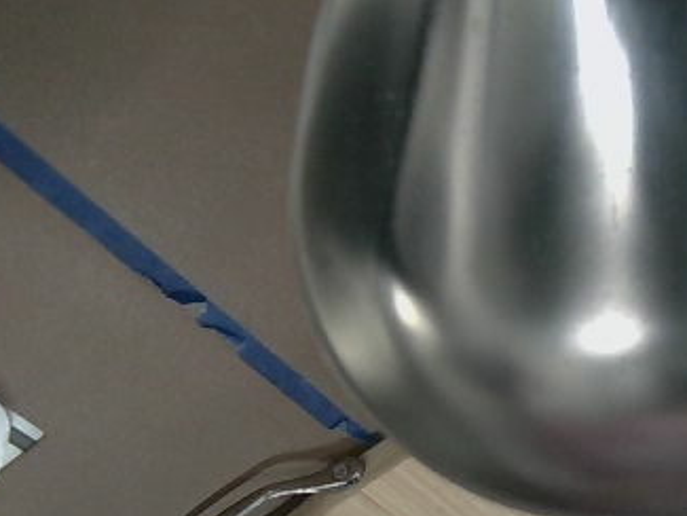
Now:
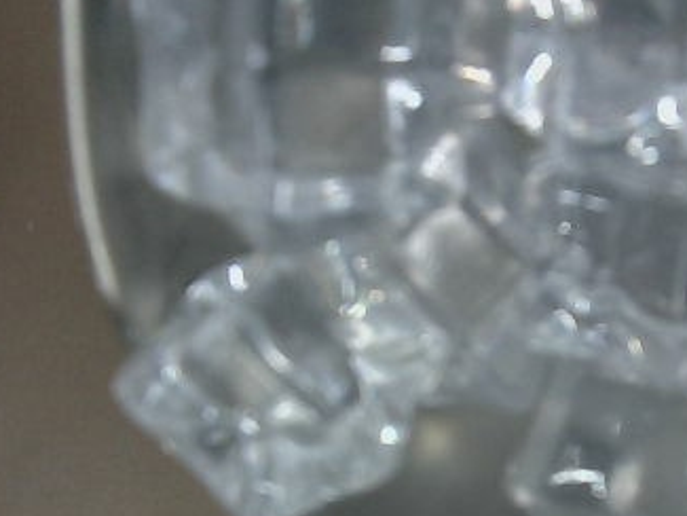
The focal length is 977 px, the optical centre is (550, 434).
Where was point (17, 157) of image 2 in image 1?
out of view
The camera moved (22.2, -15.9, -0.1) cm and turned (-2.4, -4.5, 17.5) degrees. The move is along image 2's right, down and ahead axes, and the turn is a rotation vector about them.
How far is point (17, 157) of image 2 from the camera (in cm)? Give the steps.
In image 1: out of view, so can't triangulate
Depth by eye: about 25.3 cm
